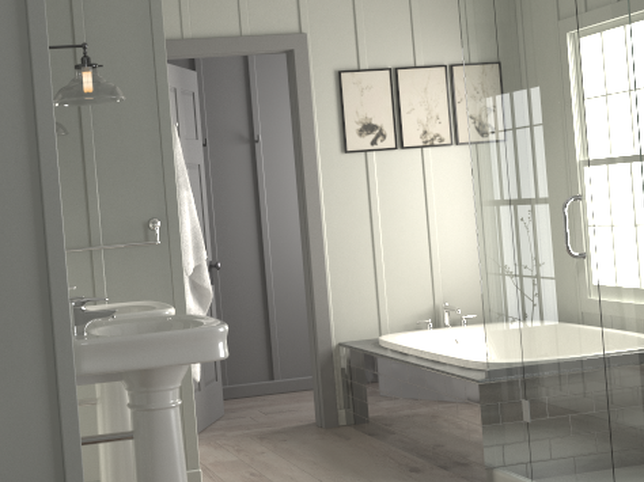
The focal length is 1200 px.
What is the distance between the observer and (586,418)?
4514 mm

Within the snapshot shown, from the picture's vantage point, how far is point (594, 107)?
4.27 m

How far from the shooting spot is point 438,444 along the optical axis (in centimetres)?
563

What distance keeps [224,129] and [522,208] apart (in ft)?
11.3

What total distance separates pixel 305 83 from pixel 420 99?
2.27 ft

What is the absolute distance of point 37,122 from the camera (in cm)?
348

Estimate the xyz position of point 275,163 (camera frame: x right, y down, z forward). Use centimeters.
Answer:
(-31, -52, 802)

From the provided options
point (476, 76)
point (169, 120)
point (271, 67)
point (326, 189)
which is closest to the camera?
point (476, 76)

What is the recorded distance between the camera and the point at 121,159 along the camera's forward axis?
5.33m

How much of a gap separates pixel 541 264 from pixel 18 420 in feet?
7.09

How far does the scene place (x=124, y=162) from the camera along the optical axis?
5341 millimetres

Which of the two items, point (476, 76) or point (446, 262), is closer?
point (476, 76)

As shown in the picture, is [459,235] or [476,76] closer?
[476,76]

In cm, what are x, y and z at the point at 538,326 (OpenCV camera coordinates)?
(82, 33, 477)

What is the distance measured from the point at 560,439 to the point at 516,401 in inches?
13.1

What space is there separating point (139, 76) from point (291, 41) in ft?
4.88

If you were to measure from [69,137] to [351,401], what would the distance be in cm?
233

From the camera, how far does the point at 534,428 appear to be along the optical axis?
16.0 feet

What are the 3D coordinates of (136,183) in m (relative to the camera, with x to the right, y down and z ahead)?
(-0.83, -0.26, 5.36)

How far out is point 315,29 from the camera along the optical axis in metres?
6.72

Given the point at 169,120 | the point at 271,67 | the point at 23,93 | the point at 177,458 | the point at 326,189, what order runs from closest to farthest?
the point at 23,93
the point at 177,458
the point at 169,120
the point at 326,189
the point at 271,67

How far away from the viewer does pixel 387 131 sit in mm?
6845

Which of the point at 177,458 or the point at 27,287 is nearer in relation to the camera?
the point at 27,287
